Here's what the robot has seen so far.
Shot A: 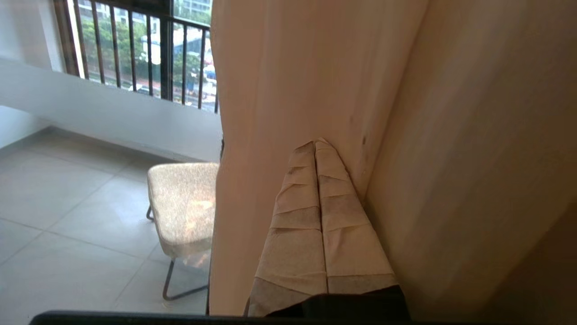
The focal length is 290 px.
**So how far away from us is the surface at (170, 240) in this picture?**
About 1.12 m

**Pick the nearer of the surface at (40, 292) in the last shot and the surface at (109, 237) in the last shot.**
The surface at (40, 292) in the last shot

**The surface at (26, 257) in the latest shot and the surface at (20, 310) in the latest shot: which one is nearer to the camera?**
The surface at (20, 310) in the latest shot

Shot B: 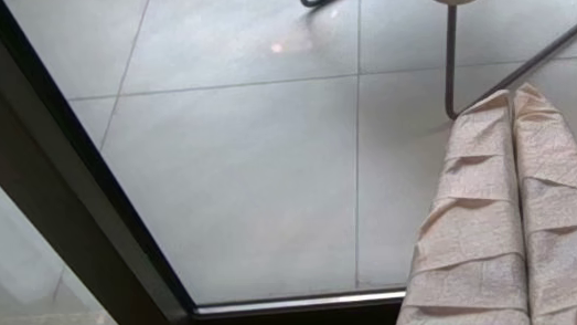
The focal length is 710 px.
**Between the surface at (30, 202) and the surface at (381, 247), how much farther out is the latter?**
About 0.29 m

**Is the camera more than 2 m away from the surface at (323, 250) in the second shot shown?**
No

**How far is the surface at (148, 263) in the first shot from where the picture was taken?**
About 1.40 m

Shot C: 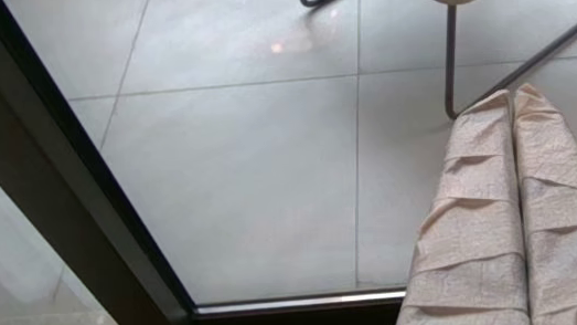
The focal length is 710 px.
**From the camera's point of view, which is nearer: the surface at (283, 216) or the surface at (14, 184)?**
The surface at (14, 184)

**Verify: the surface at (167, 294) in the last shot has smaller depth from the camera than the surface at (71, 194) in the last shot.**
No

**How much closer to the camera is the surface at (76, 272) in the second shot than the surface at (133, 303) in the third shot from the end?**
0.22 m

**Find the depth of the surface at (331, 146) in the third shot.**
About 1.38 m

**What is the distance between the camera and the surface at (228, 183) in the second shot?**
About 1.35 m

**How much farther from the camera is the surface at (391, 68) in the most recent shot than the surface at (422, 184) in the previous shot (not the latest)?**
0.20 m

